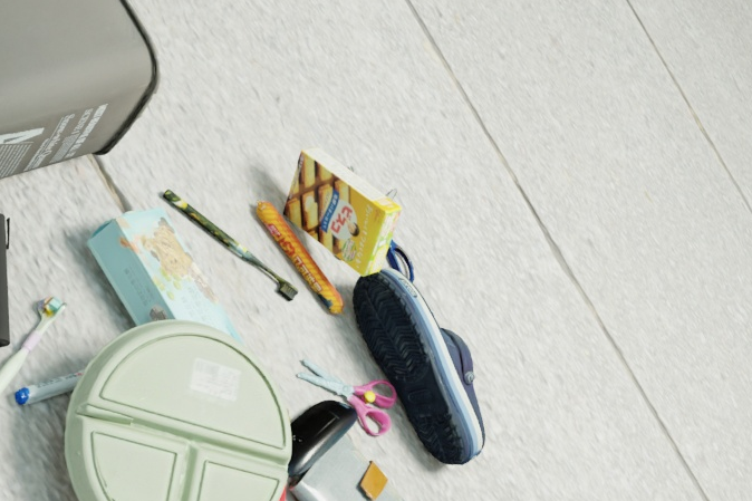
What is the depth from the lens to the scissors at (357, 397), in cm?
115.9
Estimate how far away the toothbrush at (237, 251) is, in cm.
113.1
